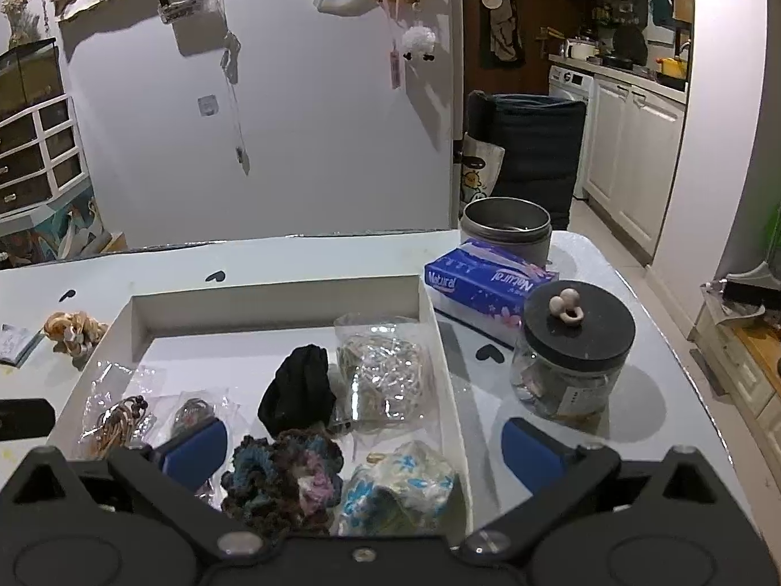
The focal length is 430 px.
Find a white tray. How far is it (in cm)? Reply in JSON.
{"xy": [217, 338], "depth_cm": 43.3}
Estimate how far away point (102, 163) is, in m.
1.109
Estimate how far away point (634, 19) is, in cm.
181.4
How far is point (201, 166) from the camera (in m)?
1.135
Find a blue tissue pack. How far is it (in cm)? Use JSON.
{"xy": [483, 284], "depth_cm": 39.0}
